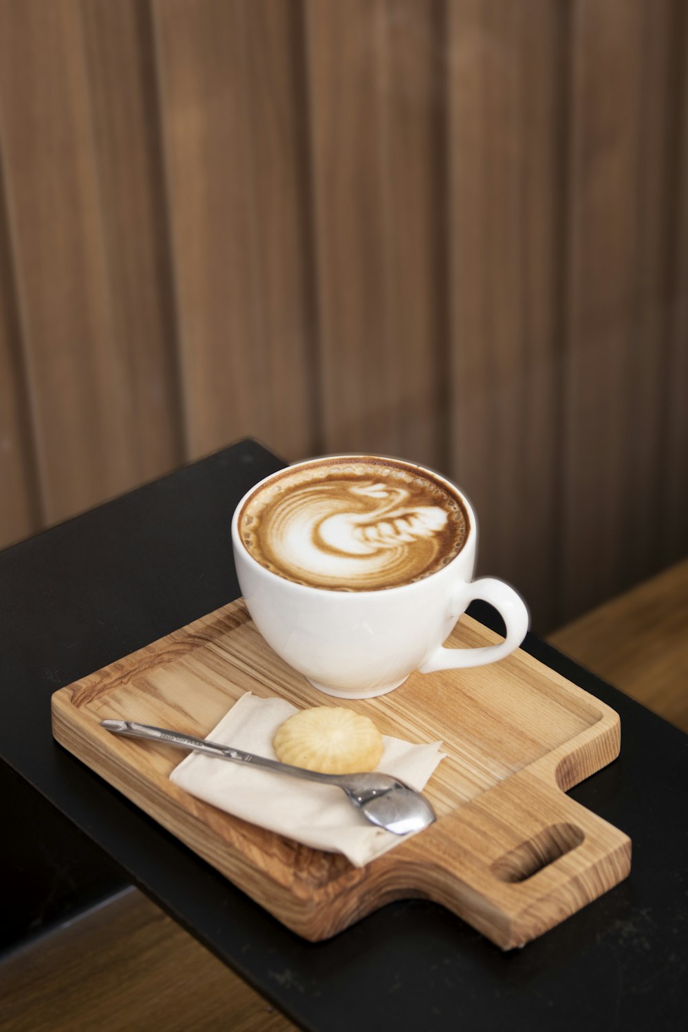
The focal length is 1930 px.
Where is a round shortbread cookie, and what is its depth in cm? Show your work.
Pixel: (329, 741)
Endpoints: (274, 736), (382, 745)
Apparent size = sqrt((382 - 274)^2 + (745 - 736)^2) = 108 px
True size ≈ 4.4 cm
Distance from the camera = focal length * true size / apparent size = 1930 * 4.4 / 108 = 78.6 cm
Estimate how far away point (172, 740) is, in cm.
79.1
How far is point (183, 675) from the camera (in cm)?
84.7
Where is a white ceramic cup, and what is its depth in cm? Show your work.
Pixel: (374, 618)
Endpoints: (249, 610), (527, 620)
Apparent size = sqrt((527 - 249)^2 + (620 - 610)^2) = 278 px
True size ≈ 11.3 cm
Distance from the camera = focal length * true size / apparent size = 1930 * 11.3 / 278 = 78.4 cm
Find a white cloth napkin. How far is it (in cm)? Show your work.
Pixel: (294, 794)
Endpoints: (183, 759), (407, 836)
Apparent size = sqrt((407 - 183)^2 + (836 - 759)^2) = 237 px
True size ≈ 9.5 cm
Distance from the camera = focal length * true size / apparent size = 1930 * 9.5 / 237 = 77.4 cm
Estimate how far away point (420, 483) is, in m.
0.845
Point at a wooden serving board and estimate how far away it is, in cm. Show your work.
Pixel: (473, 790)
Endpoints: (53, 711), (626, 839)
Apparent size = sqrt((626 - 53)^2 + (839 - 711)^2) = 587 px
True size ≈ 23.9 cm
Distance from the camera = focal length * true size / apparent size = 1930 * 23.9 / 587 = 78.6 cm
